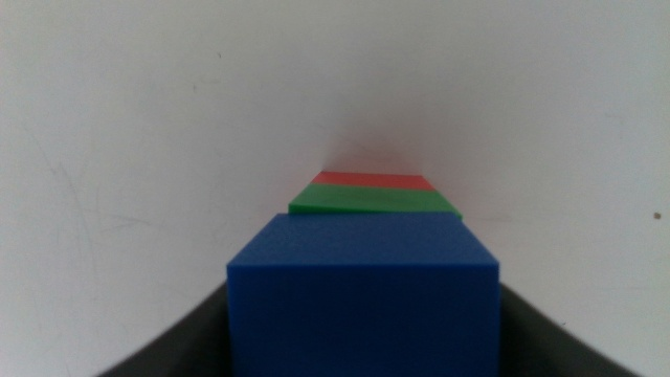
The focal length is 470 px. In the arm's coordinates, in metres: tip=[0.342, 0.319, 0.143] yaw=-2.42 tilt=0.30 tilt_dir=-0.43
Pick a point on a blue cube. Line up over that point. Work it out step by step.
Blue cube: pixel (360, 304)
Spot straight below the gripper: (361, 313)
Offset right in the image ≈ 0.001 m
Offset up in the image ≈ 0.009 m
Image right, in the arm's axes = (cos(yaw), sin(yaw)) = (cos(-2.42), sin(-2.42)) = (-0.751, -0.661)
Image up, in the arm's axes = (-sin(yaw), cos(yaw)) = (0.661, -0.751)
Move = offset right · image right + offset up · image up = 0.001 · (-0.751, -0.661) + 0.009 · (0.661, -0.751) = (0.005, -0.007) m
Goal = tip + move = (0.342, 0.319) + (0.005, -0.007) = (0.347, 0.312) m
Distance to move = √(0.005² + (-0.007)²) = 0.009 m
Lined up already (within 0.02 m)? 0.009 < 0.02, so yes
